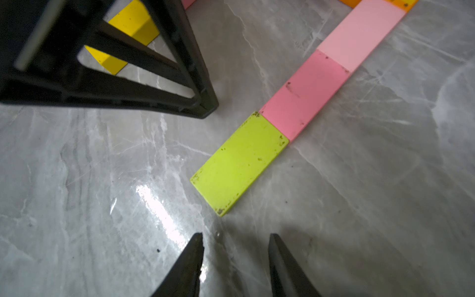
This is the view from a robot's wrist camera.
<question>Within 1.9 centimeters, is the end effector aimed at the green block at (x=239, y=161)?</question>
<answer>No.</answer>
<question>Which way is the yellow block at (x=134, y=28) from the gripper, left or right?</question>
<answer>Left.</answer>
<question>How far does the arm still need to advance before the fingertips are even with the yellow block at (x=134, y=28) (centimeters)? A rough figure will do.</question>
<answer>10 centimeters.</answer>
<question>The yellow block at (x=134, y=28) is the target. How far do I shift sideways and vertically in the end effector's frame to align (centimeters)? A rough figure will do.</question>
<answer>Left 9 centimeters, then up 11 centimeters.</answer>
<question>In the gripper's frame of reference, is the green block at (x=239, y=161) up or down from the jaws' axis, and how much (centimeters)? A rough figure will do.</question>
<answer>Up 3 centimeters.</answer>
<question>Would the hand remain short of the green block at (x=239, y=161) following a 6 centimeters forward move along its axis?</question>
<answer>No.</answer>
